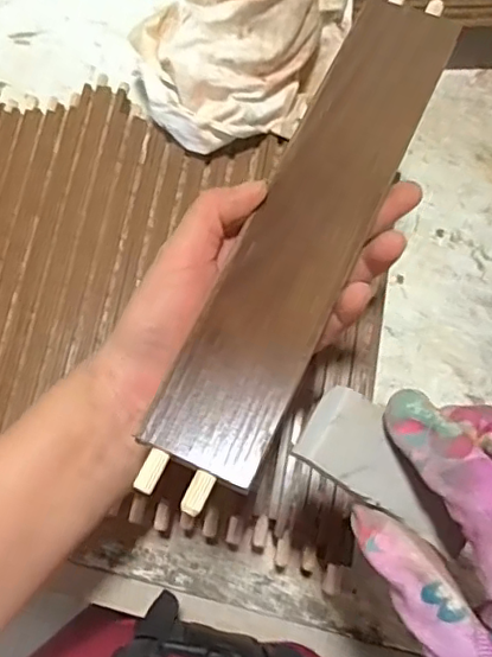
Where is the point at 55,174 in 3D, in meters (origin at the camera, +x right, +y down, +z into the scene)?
(-0.132, -0.106, 0.453)

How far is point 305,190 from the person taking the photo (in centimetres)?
29.7

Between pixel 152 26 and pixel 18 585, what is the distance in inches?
14.43

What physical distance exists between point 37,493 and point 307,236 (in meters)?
0.160

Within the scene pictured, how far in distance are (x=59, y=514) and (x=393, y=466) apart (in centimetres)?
14.3

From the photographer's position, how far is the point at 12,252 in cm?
43.7

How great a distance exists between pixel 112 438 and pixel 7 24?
41.9 cm

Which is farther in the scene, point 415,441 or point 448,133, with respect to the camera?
point 448,133

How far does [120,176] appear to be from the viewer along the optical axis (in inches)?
17.80

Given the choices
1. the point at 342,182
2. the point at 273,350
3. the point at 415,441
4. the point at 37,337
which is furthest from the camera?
the point at 37,337

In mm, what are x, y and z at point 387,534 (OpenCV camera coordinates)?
(49, 72, 233)

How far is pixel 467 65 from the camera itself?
20.96 inches

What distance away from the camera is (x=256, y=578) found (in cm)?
42.8

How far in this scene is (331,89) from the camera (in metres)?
0.322

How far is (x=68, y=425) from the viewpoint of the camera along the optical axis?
0.923ft

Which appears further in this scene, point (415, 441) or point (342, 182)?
point (342, 182)

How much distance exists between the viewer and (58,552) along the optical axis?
0.286 meters

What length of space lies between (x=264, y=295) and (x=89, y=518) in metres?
0.125

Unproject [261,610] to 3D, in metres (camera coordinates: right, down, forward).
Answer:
(0.010, 0.182, 0.424)

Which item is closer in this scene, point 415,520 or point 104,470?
point 415,520

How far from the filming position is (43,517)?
10.88 inches

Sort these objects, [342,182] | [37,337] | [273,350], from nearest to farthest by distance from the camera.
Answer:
[273,350], [342,182], [37,337]

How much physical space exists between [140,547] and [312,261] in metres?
0.248
